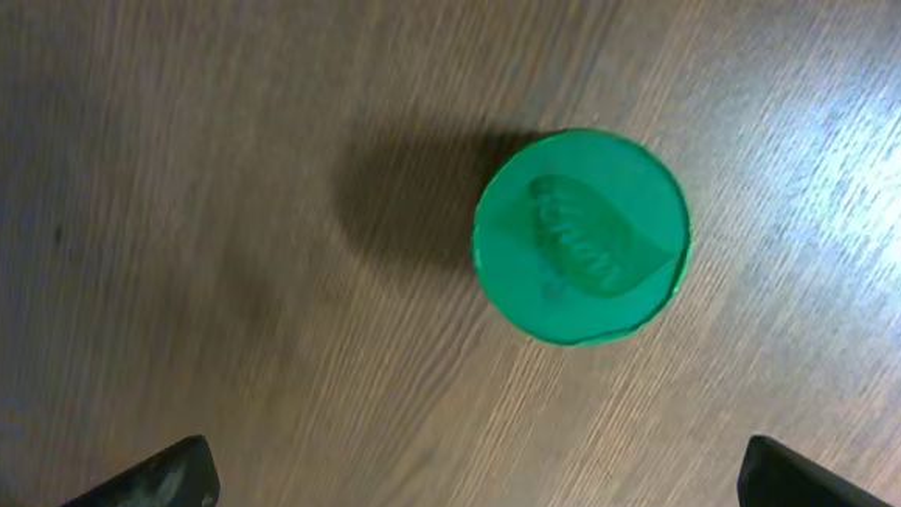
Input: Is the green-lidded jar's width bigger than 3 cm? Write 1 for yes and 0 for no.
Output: 1
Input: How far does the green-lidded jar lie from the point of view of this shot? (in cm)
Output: Approximately 15.0 cm.
